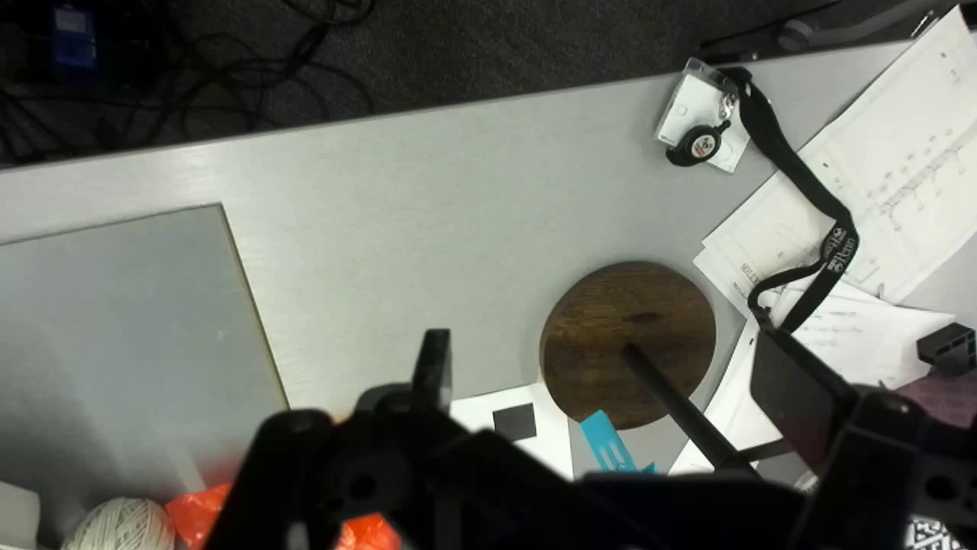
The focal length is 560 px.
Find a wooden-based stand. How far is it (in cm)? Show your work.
Position in the image: (611, 328)
Endpoints: (555, 403), (697, 285)
Size in pixels = sqrt((697 - 555)^2 + (403 - 285)^2) = 185 px
Physical size: about 16.7 cm
Depth = focal length * physical size / size in pixels = 560 * 16.7 / 185 = 50.6 cm
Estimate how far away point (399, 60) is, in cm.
127.2
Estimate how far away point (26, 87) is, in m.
1.159
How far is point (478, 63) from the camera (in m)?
1.300
